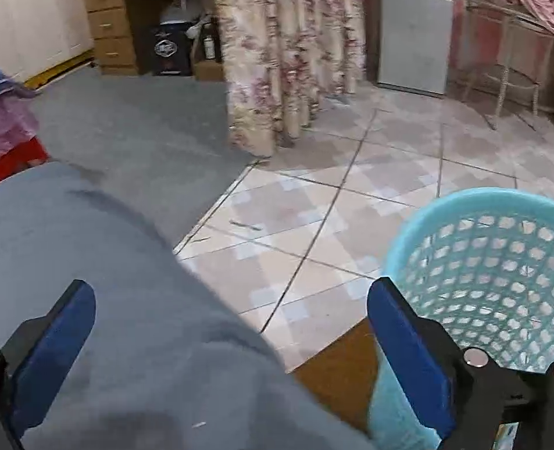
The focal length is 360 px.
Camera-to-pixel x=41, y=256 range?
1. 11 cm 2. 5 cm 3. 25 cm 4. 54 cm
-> 3.
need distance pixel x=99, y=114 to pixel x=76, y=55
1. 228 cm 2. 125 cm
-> 2.
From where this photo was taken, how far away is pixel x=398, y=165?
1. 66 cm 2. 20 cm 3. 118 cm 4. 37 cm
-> 3.
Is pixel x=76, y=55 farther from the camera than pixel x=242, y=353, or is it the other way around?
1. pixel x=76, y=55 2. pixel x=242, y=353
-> 1.
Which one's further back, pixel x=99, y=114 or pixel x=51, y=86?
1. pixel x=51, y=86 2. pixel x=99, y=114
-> 1.
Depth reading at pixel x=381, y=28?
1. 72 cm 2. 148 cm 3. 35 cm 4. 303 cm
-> 2.
